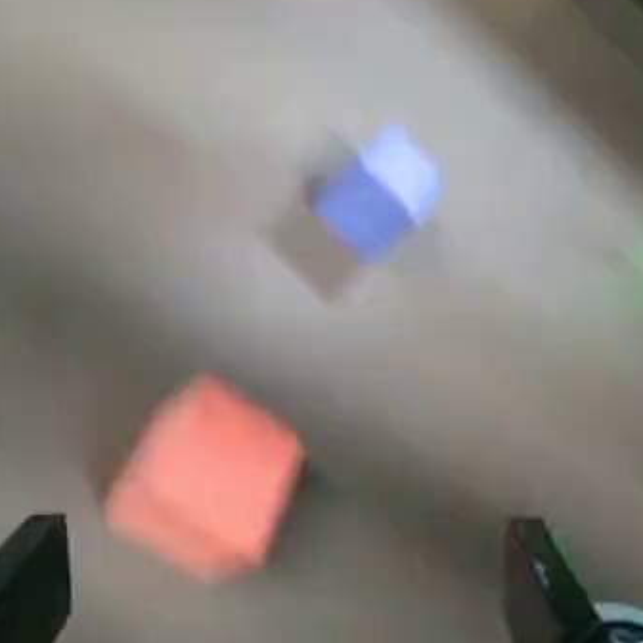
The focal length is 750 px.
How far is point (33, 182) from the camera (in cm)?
41.8
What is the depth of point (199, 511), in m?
0.329
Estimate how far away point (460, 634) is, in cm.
44.9
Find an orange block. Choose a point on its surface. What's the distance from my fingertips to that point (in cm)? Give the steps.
Where the fingertips would meet: at (291, 528), depth ≈ 15.6 cm
Orange block: at (205, 475), depth ≈ 33.8 cm
Forward = object depth − fingertip depth = 33.8 − 15.6 = 18.2 cm
Right of the fingertips ≈ -4.9 cm
Down from the fingertips ≈ 3.5 cm
Distance = √(forward² + right² + down²) = √(18.2² + (-4.9)² + 3.5²) = 19.2 cm
